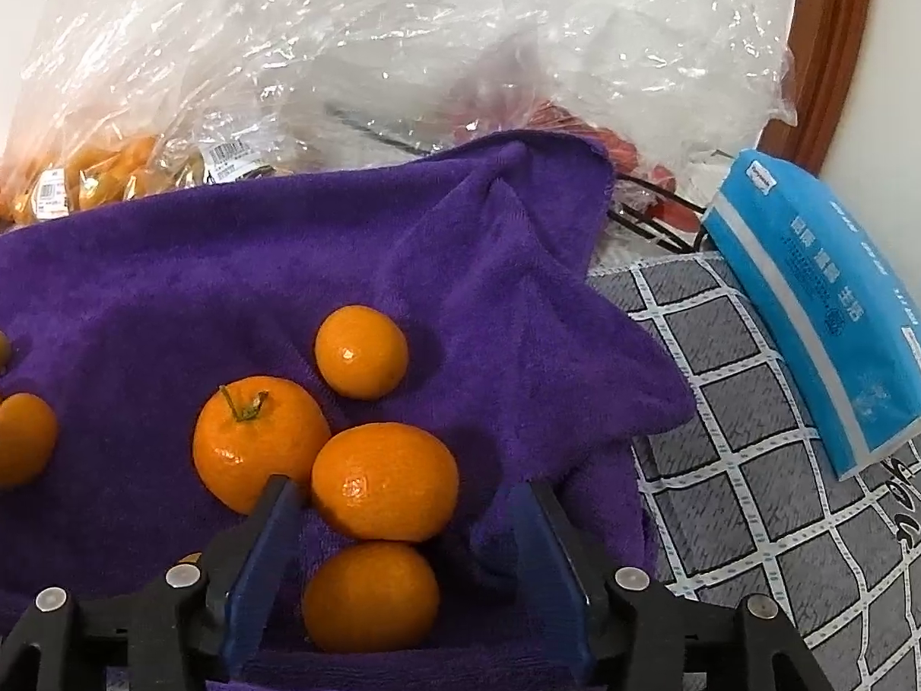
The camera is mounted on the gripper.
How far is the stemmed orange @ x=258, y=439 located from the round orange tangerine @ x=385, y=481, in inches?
Around 1.4in, point to point.
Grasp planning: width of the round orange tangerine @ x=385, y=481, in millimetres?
It's about 38mm across.
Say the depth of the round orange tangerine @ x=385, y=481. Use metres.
Roughly 0.112m.
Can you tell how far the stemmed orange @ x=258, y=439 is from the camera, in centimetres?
The stemmed orange @ x=258, y=439 sits about 12.1cm away.
